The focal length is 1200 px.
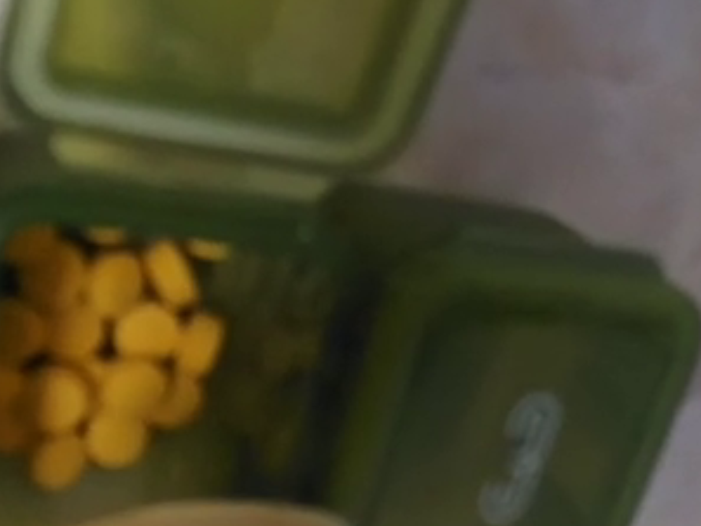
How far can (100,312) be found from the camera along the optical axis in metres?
0.090

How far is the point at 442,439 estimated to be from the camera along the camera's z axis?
9.0cm

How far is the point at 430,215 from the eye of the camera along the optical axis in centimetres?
9.3

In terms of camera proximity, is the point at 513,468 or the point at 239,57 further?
the point at 513,468

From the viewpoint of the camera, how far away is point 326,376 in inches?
3.44

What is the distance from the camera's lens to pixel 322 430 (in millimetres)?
88

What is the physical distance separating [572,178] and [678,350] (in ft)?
0.084

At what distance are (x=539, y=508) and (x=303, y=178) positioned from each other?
1.36 inches

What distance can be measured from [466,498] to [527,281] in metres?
0.018

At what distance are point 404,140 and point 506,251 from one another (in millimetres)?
12

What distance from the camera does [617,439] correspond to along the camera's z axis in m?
0.097

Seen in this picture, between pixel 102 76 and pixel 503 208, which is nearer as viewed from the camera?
pixel 102 76

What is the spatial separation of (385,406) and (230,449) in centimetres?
1.6

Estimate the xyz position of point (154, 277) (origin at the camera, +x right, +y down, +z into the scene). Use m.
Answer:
(-0.015, 0.001, 0.091)

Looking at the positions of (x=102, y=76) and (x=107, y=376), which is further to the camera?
(x=107, y=376)

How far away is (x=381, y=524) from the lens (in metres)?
0.091

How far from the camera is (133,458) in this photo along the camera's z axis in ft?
0.309

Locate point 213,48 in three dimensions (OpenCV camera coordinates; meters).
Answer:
(-0.008, -0.013, 0.072)

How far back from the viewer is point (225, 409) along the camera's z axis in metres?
0.095

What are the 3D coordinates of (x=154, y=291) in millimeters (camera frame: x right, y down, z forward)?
(-15, 2, 92)
